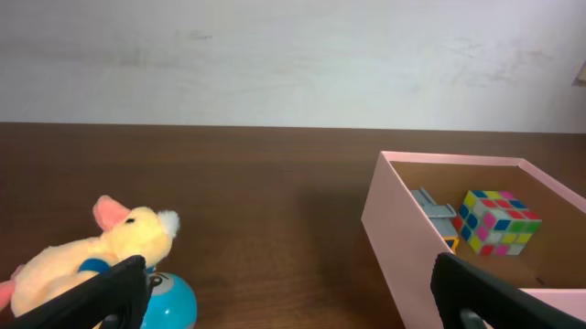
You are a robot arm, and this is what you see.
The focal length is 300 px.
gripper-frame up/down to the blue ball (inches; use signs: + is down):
4.4
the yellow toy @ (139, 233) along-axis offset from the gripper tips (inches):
4.6
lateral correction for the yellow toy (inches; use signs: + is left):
4.8
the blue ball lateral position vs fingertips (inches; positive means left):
3.4
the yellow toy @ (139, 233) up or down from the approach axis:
down
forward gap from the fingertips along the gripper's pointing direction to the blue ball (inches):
2.8
